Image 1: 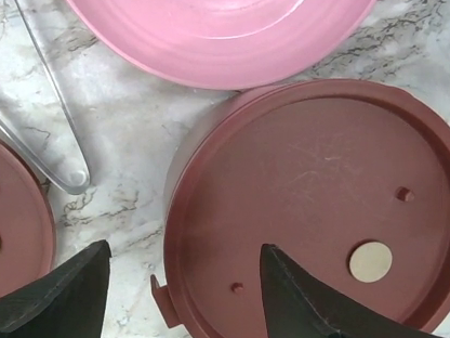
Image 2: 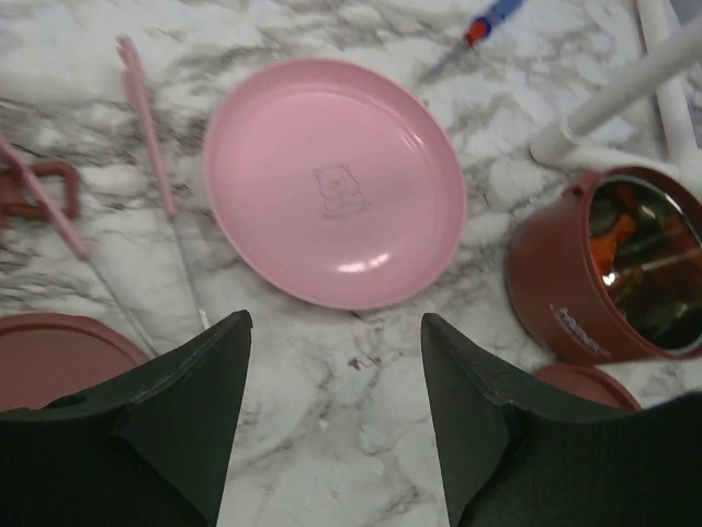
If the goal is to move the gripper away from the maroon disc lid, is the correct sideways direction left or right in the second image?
left
